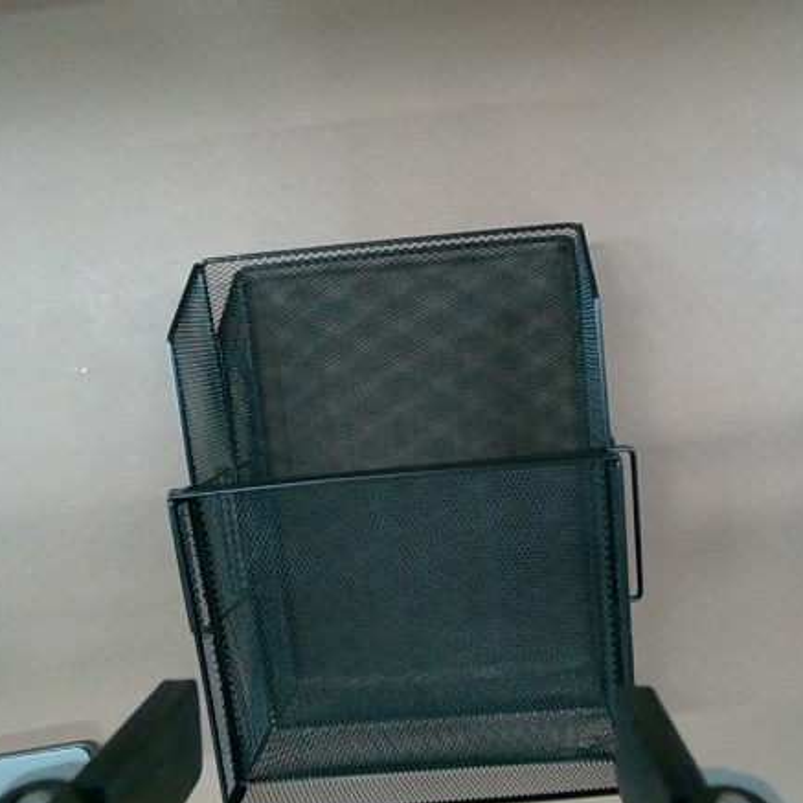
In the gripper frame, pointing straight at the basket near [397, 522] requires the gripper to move down.
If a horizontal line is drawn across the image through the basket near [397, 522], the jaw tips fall below it.
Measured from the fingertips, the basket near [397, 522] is 0.380 m away.
